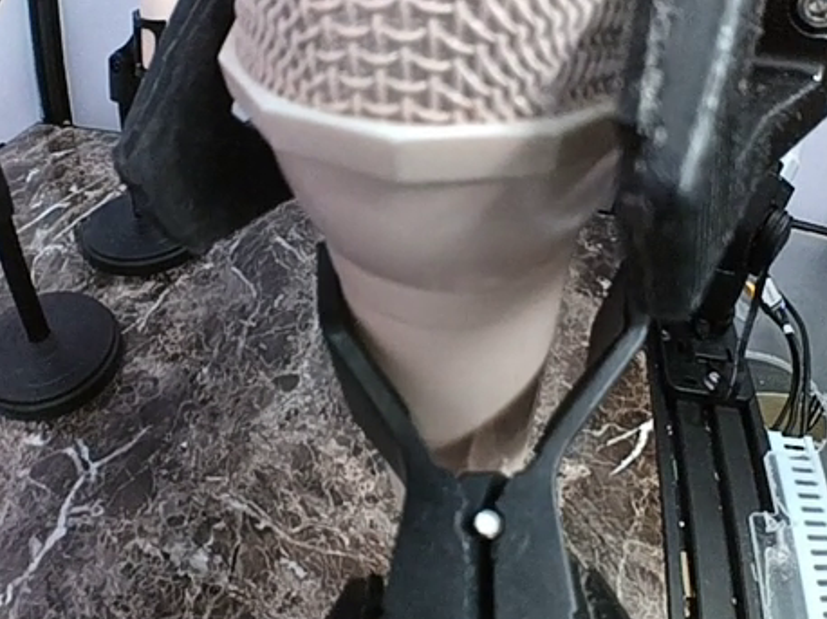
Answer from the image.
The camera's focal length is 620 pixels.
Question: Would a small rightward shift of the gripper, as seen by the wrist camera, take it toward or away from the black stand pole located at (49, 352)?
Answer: Away from

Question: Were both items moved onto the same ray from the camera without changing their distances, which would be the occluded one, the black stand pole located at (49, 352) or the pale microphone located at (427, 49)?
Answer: The black stand pole

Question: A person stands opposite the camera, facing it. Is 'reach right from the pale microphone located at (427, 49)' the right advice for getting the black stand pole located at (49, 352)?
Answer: Yes

